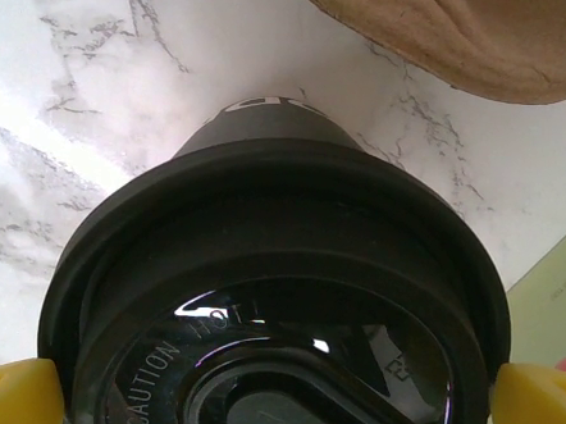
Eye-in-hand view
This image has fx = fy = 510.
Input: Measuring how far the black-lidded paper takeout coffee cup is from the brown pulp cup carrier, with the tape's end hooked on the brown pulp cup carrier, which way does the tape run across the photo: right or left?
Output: left
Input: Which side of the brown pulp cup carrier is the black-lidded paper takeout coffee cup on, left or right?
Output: left
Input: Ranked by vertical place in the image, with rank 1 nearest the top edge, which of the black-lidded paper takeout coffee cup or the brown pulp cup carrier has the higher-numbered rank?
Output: the black-lidded paper takeout coffee cup
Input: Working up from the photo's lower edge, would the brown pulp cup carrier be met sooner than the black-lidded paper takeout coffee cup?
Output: no
